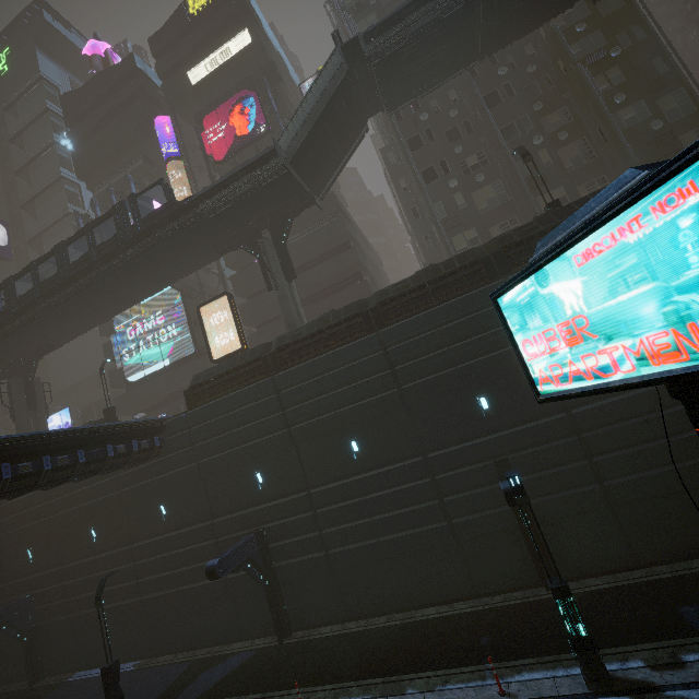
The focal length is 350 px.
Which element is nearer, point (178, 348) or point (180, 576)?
point (180, 576)

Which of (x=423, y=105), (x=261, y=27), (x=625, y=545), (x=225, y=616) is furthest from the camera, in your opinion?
(x=261, y=27)

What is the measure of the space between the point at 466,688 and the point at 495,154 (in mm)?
30353

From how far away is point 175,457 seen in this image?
19.7m

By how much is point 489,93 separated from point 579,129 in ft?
22.5

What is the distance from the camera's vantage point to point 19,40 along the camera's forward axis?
5478 centimetres

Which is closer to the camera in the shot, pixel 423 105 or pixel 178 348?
pixel 423 105

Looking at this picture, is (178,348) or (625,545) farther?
(178,348)

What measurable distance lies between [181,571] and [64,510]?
995 centimetres

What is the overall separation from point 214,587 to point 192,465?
6261mm

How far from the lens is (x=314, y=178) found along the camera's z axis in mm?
22625

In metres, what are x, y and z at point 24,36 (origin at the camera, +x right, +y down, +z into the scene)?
(-50.58, -48.71, 54.41)

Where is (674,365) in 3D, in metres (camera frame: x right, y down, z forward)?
(2.61, 0.13, 2.80)

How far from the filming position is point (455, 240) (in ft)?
83.8

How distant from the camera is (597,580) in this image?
42.3ft

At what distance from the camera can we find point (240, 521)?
18016mm

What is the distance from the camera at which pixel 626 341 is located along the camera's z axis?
3115mm

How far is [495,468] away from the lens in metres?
13.4

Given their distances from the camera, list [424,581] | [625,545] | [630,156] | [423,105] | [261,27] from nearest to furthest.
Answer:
[625,545] < [424,581] < [630,156] < [423,105] < [261,27]

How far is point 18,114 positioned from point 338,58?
64329mm

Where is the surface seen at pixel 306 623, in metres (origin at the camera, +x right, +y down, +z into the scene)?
(-2.06, 13.05, 16.67)

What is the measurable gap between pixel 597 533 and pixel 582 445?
3268 millimetres

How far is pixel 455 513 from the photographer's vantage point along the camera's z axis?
1476 centimetres
